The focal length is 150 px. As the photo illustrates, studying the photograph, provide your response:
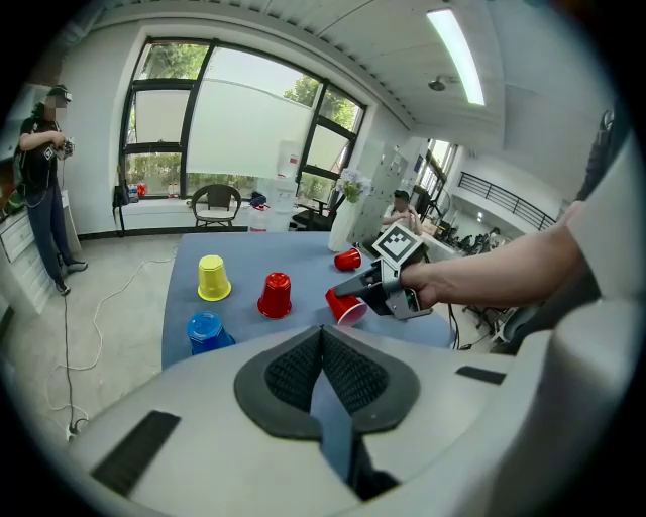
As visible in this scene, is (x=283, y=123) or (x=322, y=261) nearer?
(x=322, y=261)

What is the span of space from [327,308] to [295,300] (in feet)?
0.268

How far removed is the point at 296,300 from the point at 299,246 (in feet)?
0.899

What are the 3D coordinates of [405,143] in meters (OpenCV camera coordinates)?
(1.921, -2.483, 2.755)

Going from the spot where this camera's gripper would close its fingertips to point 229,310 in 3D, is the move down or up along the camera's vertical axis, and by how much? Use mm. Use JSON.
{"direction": "down", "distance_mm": 65}

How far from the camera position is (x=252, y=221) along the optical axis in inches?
69.15

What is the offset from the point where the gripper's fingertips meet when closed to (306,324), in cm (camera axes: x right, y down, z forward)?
(-3.8, 9.9, 19.5)

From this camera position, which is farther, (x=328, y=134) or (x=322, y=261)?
(x=328, y=134)

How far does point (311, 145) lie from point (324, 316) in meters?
2.706

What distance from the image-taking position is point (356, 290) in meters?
0.278

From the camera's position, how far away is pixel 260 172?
206.4 cm

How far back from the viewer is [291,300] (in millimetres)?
354

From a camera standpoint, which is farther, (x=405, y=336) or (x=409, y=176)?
(x=409, y=176)

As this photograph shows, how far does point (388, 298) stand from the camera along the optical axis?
0.840ft

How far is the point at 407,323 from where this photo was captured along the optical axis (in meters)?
0.377

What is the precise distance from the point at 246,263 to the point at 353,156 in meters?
2.977

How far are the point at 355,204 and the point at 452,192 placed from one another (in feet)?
23.648

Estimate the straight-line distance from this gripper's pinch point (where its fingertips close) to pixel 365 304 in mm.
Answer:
217

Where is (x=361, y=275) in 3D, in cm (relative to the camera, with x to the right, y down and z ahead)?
(7.8, 4.2, 28.0)

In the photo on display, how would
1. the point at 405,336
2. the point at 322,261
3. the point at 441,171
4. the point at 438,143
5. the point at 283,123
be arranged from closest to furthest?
the point at 405,336, the point at 322,261, the point at 283,123, the point at 438,143, the point at 441,171

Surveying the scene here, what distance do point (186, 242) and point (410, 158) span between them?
14.442 feet

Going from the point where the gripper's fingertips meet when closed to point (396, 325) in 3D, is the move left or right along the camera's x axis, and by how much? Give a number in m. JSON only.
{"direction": "right", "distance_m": 0.195}

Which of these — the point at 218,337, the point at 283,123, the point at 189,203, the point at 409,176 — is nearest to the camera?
the point at 218,337

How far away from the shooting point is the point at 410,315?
217mm

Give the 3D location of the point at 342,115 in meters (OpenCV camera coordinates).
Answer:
(0.393, -2.449, 2.147)

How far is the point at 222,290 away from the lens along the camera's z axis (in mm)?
291

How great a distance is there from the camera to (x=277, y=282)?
283 millimetres
